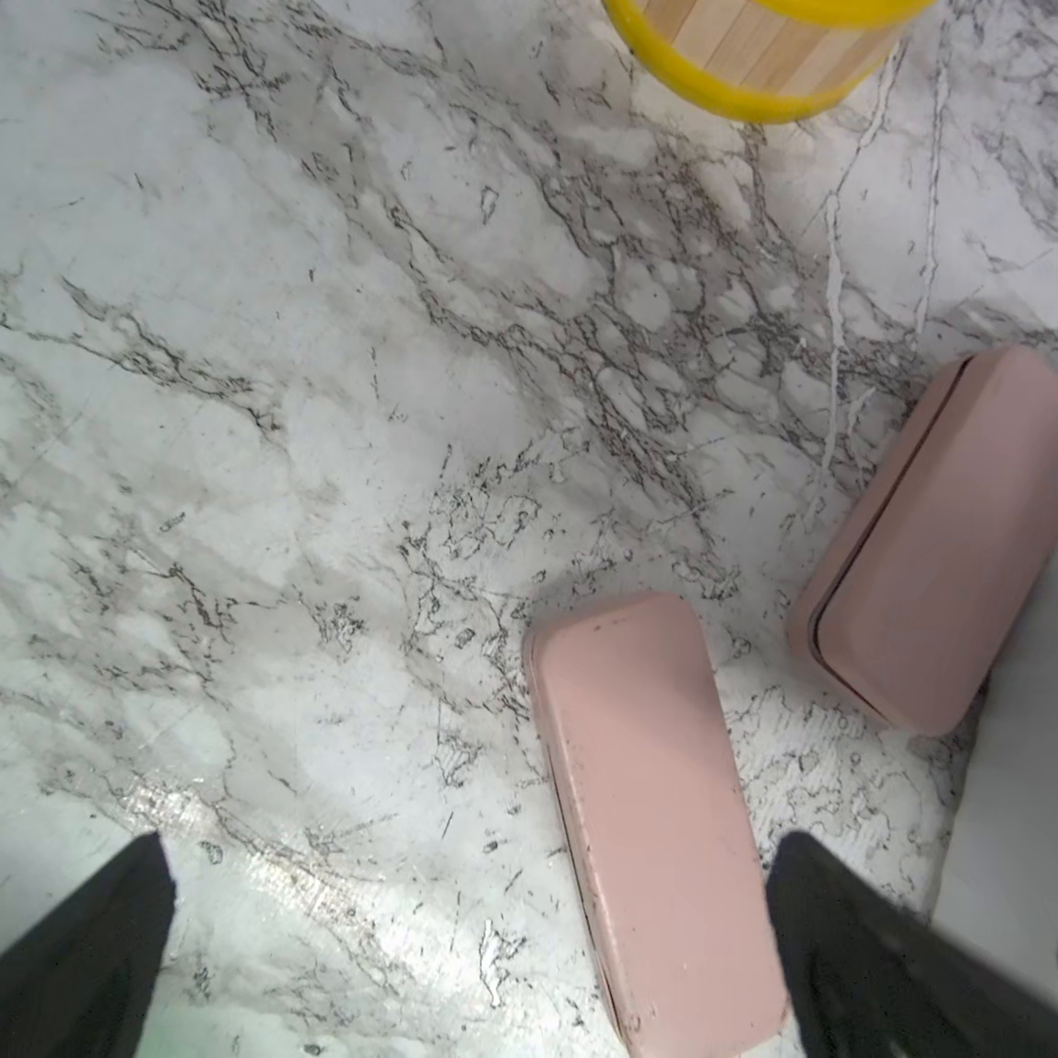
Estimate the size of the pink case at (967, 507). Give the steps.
Physical size ≈ 16.5 cm
Endpoints: (855, 700), (1049, 368)
Apparent size = √((1049 - 855)² + (700 - 368)²) = 385 px
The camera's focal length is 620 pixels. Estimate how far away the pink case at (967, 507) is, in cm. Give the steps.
Depth = focal length · physical size / apparent size = 620 · 16.5 / 385 = 26.6 cm
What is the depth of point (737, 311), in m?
0.286
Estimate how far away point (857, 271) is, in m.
0.297
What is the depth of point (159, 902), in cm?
9.2
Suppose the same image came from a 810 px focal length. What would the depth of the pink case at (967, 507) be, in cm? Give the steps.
Depth = focal length · physical size / apparent size = 810 · 16.5 / 385 = 34.7 cm
